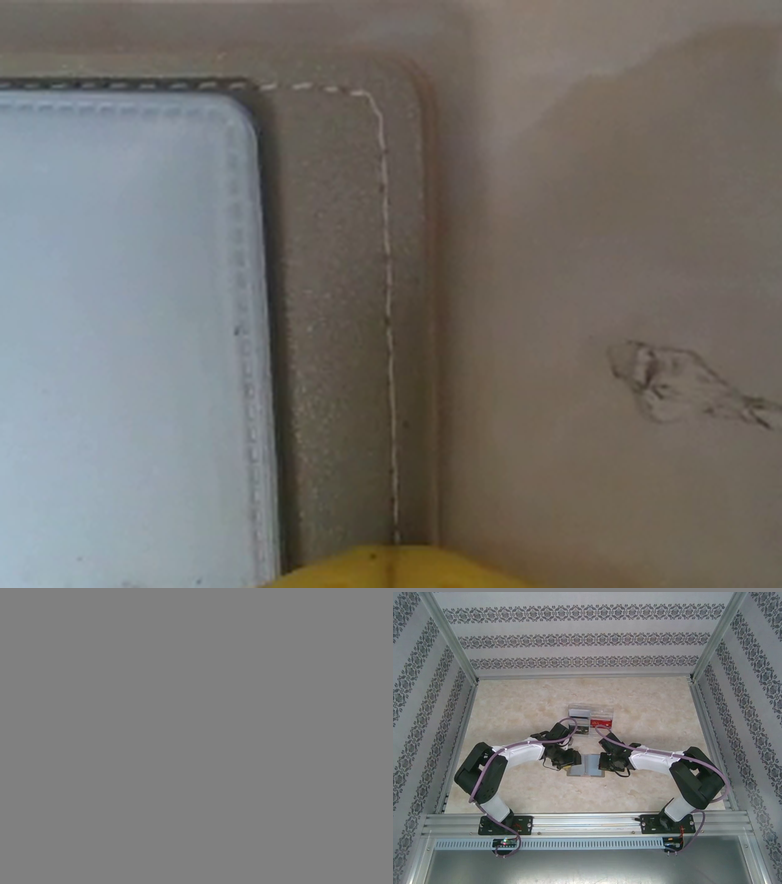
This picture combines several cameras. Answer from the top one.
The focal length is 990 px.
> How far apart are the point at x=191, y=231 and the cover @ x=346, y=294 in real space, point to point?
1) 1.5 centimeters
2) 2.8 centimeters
1
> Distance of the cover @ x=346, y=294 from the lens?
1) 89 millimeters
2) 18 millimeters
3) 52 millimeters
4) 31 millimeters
1
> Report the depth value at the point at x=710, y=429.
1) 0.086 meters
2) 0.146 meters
1
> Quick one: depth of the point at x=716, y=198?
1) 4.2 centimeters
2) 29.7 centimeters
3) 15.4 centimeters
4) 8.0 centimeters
4
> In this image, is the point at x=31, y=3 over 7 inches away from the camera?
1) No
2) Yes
1
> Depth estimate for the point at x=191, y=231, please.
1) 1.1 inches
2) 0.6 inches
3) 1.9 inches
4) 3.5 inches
4
